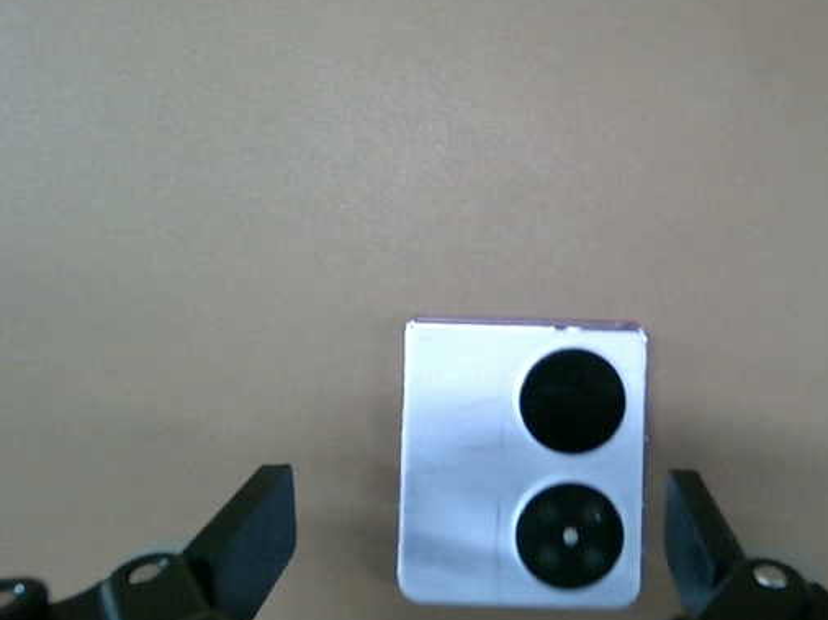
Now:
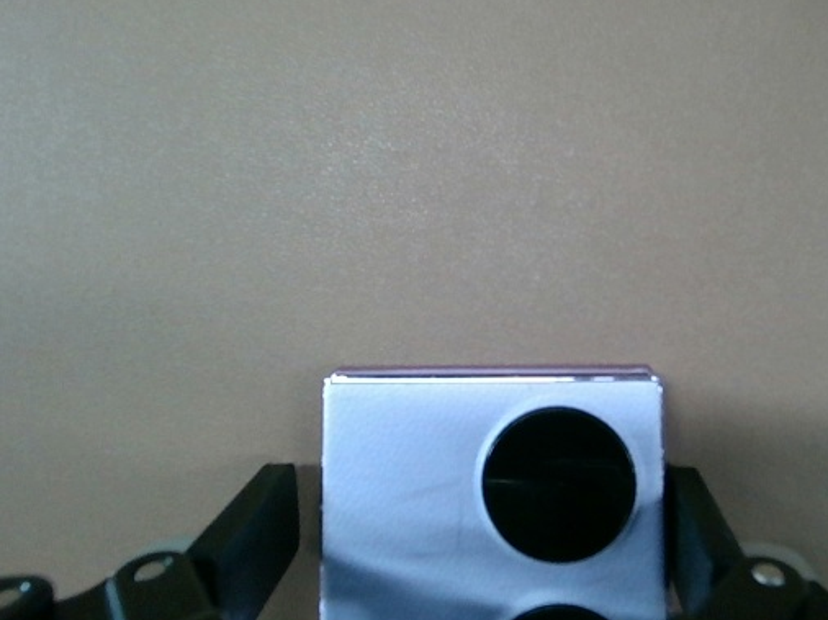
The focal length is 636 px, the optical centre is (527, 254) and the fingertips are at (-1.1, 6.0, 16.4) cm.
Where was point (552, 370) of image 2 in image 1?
[569, 322]
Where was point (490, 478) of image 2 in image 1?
[524, 397]
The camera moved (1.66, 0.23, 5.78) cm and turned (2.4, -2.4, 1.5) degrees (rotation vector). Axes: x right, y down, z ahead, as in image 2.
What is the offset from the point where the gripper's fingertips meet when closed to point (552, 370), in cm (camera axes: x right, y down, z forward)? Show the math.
Same point in image 1: (569, 322)
Lens distortion: small
Without the rotation = (569, 322) rotated by (-2.4, 2.4, -1.5) degrees = (598, 348)
Shift in x = 598 − 552 = 46 px
Pixels from centre = 598 − 527 = 71 px
Depth = (focal length × move right − pixels from centre × move ahead) / shift = (636 × 1.66 − 71 × 5.78) / 46 = (1055.76 − 410.38) / 46 = 645.38 / 46 = 14.0 cm
Right of the camera = (x − centre x) × depth / focal length = (552 − 527) × 14.0 / 636 = 0.6 cm
Down from the camera = (y − centre y) × depth / focal length = (370 − 254) × 14.0 / 636 = 2.6 cm
From the fingertips = (right, down, depth) − fingertips = (0.6, 2.6, 14.0) − (-1.1, 6.0, 16.4) = (1.7, -3.4, -2.4) cm
If I closed now, would that point be between the fingertips? no
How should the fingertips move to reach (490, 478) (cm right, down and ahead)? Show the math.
Same point in image 1: (524, 397)
Lens distortion: small
Without the rotation = (524, 397) rotated by (-2.4, 2.4, -1.5) degrees = (555, 425)
Shift in x = 555 − 490 = 65 px
Pixels from centre = 555 − 527 = 28 px
Depth = (focal length × move right − pixels from centre × move ahead) / shift = (636 × 1.66 − 28 × 5.78) / 65 = (1055.76 − 161.84) / 65 = 893.92 / 65 = 13.8 cm
Right of the camera = (x − centre x) × depth / focal length = (490 − 527) × 13.8 / 636 = -0.8 cm
Down from the camera = (y − centre y) × depth / focal length = (478 − 254) × 13.8 / 636 = 4.9 cm
From the fingertips = (right, down, depth) − fingertips = (-0.8, 4.9, 13.8) − (-1.1, 6.0, 16.4) = (0.3, -1.1, -2.6) cm
If I closed now, would that point be between the fingertips? maybe
